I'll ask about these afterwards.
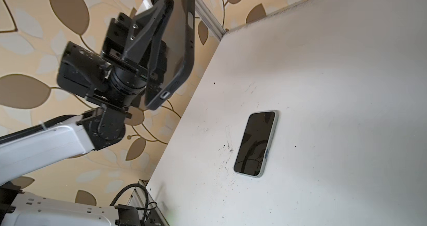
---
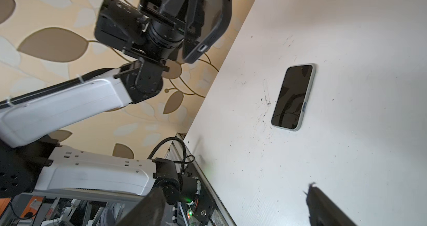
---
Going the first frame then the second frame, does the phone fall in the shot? No.
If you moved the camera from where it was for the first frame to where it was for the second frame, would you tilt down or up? Down.
